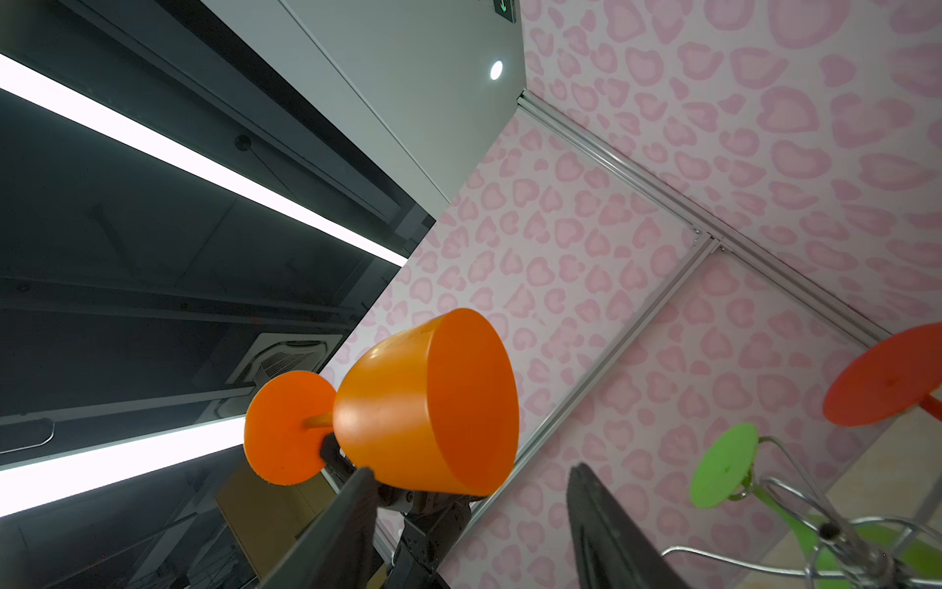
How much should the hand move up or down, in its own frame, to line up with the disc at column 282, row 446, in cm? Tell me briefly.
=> It's 10.7 centimetres down in the gripper's frame.
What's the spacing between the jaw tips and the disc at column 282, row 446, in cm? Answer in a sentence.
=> Right now, the disc at column 282, row 446 is 19.8 centimetres from the gripper tips.
